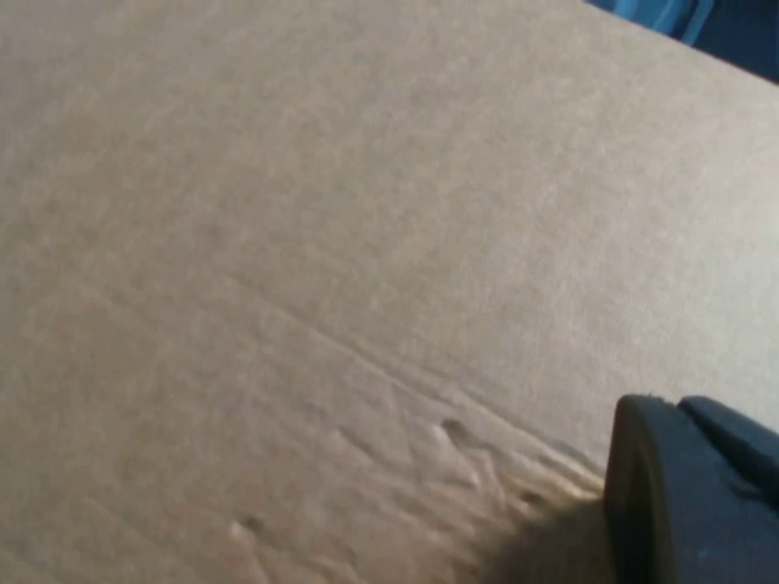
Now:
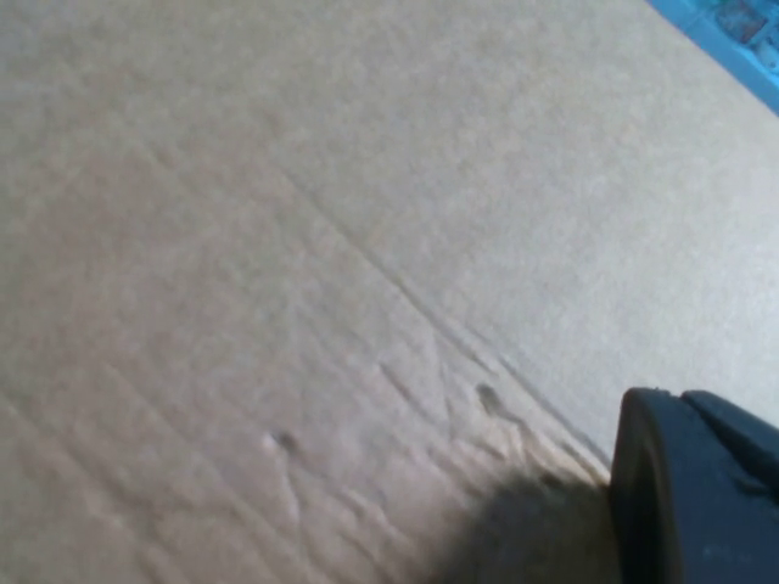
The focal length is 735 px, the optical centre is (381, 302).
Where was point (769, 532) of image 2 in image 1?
on the gripper
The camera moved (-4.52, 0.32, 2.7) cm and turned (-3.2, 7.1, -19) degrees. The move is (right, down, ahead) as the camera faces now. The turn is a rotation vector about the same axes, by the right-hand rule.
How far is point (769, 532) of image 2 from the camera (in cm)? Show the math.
Same point in image 1: it moves with the camera, so can't triangulate
Depth by eye ≈ 7.7 cm
